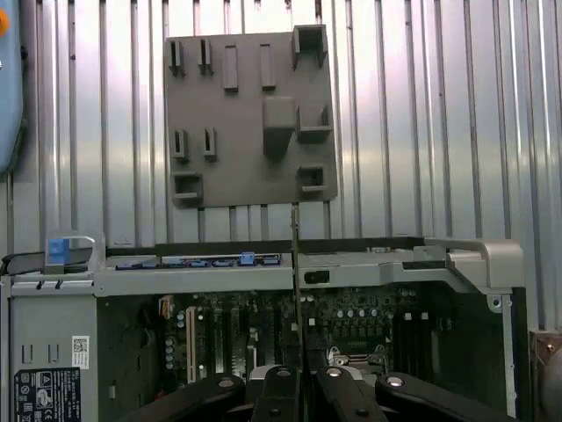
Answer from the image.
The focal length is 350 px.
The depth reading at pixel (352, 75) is 452 mm.
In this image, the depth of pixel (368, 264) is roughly 275 mm.
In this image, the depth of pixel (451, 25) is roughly 458 mm.
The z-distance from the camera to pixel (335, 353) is 417 mm.
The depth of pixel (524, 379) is 274 mm.
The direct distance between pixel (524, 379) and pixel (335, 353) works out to 196 mm.
